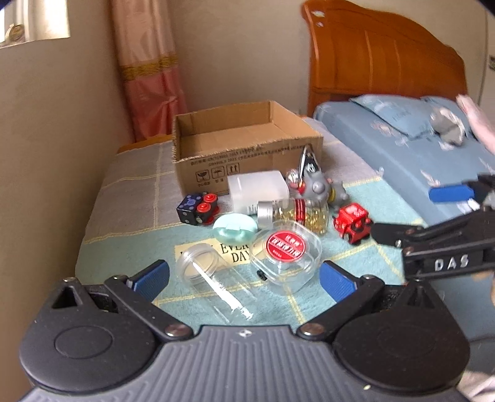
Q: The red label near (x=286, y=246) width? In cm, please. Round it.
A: It's about 4 cm across.
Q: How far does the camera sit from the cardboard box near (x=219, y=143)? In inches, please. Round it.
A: I'd estimate 19 in.
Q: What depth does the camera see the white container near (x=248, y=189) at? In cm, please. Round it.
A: About 32 cm from the camera.
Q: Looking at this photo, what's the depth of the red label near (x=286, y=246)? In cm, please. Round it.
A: 25 cm or so.
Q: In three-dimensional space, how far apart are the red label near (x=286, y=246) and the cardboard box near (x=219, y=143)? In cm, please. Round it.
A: My estimate is 32 cm.
